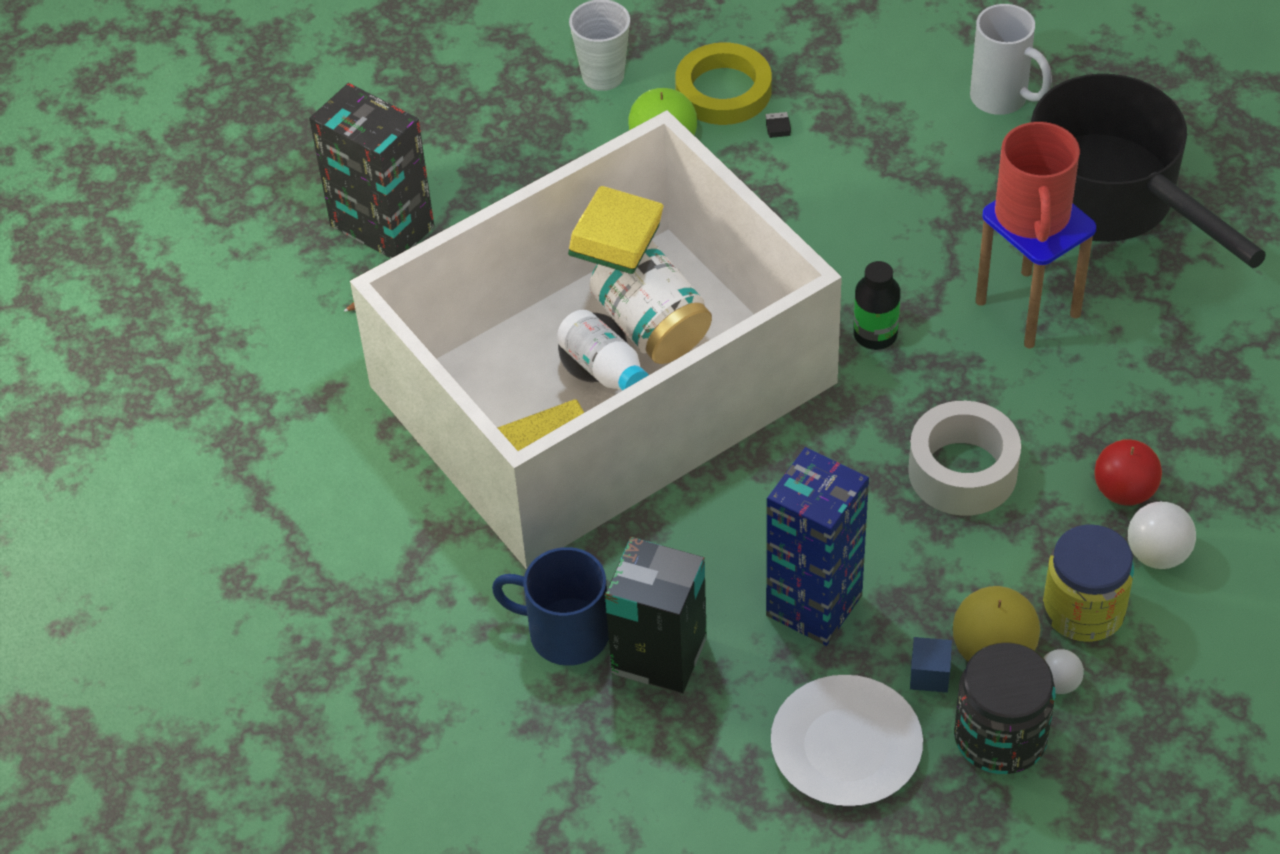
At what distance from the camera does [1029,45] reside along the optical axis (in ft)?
9.44

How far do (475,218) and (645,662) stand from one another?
1.684ft

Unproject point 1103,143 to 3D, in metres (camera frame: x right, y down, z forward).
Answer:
(0.529, -0.324, 2.905)

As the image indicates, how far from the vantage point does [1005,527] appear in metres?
2.58

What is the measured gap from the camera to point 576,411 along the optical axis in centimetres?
264.9

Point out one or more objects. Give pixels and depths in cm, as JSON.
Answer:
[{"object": "mug", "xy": [562, 605], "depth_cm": 254.0}, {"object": "cube", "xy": [930, 664], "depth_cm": 244.3}]

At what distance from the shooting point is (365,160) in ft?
8.95

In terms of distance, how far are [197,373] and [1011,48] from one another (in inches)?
38.39

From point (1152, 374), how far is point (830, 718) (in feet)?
1.81

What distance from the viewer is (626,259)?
2.61 meters

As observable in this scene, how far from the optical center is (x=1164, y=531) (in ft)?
8.19

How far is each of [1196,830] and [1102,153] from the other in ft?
2.85

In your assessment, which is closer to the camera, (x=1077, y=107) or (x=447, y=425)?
(x=447, y=425)

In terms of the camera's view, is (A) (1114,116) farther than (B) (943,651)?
Yes

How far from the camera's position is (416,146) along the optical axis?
2756mm

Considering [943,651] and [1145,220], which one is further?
[1145,220]

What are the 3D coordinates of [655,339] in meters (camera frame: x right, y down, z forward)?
(0.016, -0.091, 2.634)

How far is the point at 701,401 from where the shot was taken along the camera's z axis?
8.423 ft
